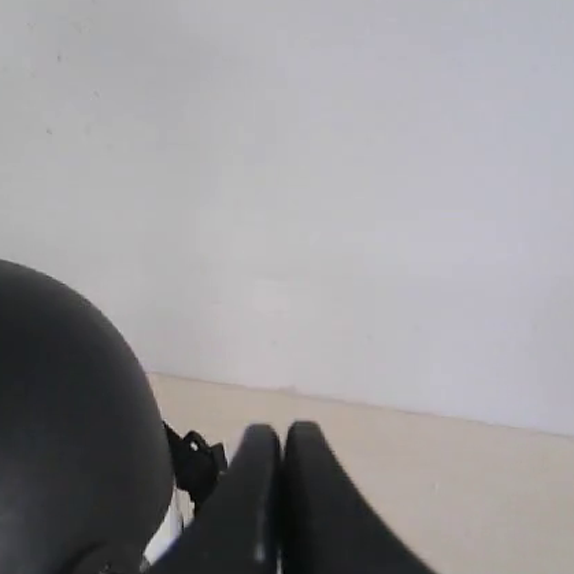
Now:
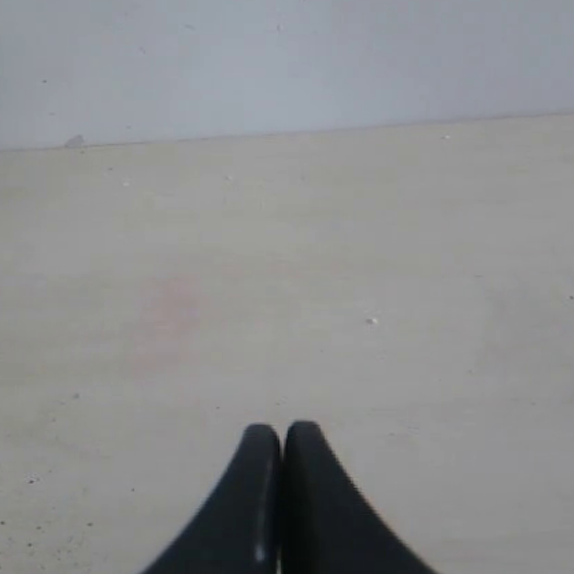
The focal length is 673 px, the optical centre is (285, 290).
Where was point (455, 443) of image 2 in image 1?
out of view
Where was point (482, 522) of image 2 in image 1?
out of view
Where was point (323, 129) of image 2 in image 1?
[529, 424]
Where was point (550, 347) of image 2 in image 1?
out of view
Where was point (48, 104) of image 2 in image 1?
[275, 359]
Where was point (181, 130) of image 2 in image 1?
[389, 399]
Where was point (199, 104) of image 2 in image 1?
[412, 384]
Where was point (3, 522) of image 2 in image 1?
out of view
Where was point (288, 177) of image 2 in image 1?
[495, 495]
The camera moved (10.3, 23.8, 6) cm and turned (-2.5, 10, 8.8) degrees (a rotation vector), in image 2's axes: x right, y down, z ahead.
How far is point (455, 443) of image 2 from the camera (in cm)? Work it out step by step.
Same point in image 1: out of view, so can't triangulate
Depth ≈ 33.9 cm
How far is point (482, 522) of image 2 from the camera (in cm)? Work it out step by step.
Same point in image 1: out of view, so can't triangulate
Depth ≈ 30.1 cm
